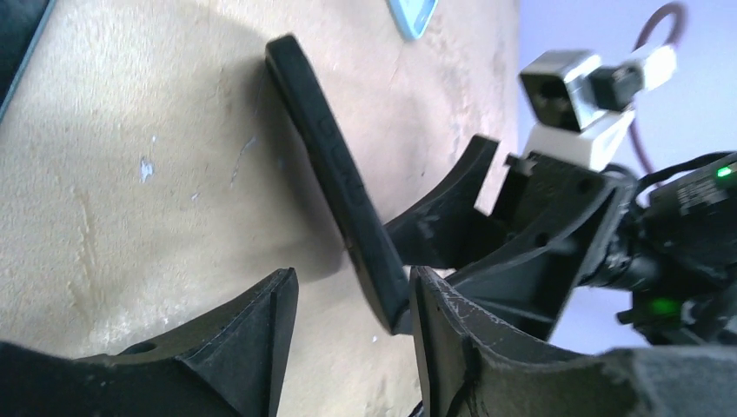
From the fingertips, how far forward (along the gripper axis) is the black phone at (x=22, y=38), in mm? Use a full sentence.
Counting only the direction the gripper points, the black phone at (x=22, y=38) is ahead of the jaw tips by 26 millimetres.

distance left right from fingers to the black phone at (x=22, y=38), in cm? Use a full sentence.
The side offset from the fingertips to the black phone at (x=22, y=38) works out to 9.3 centimetres to the left.

